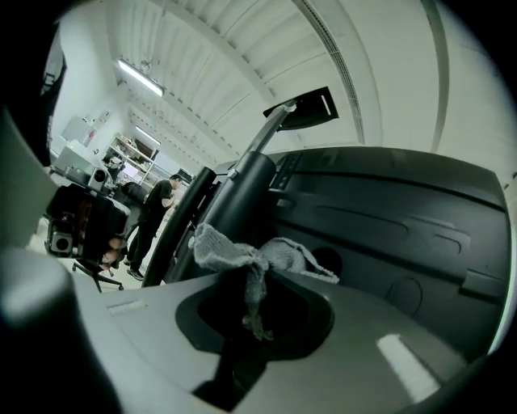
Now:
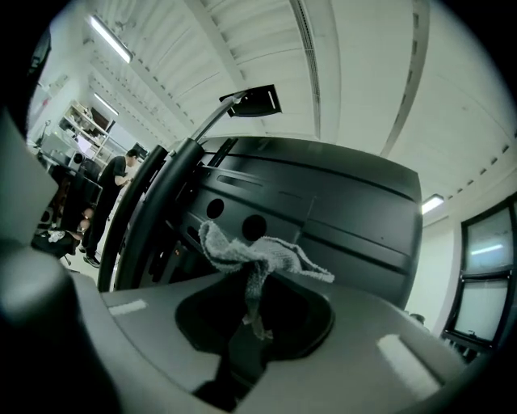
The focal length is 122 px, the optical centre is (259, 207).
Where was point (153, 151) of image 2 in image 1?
[199, 174]
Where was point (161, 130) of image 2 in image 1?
[201, 156]
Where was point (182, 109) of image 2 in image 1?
[218, 135]
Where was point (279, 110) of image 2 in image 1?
[336, 115]
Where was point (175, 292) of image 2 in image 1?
on the gripper
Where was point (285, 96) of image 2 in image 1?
hidden
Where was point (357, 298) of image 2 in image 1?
on the gripper
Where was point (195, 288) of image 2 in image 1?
on the gripper
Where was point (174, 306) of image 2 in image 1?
on the gripper
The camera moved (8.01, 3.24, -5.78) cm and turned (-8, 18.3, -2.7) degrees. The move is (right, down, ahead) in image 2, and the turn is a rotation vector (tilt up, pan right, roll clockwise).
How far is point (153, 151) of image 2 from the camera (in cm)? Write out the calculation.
In image 1: (199, 174)
Lens distortion: too large to triangulate
Estimated depth ≈ 28.2 cm
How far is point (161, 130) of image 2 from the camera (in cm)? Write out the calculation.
In image 1: (201, 156)
Lens distortion: too large to triangulate
Estimated depth ≈ 275.0 cm
